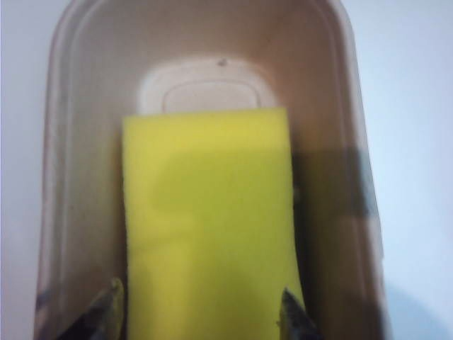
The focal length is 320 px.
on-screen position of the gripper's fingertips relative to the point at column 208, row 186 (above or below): below
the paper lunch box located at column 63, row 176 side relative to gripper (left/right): left
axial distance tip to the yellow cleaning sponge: 3.1 cm
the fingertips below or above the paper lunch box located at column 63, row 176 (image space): below
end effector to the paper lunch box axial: 3.3 cm
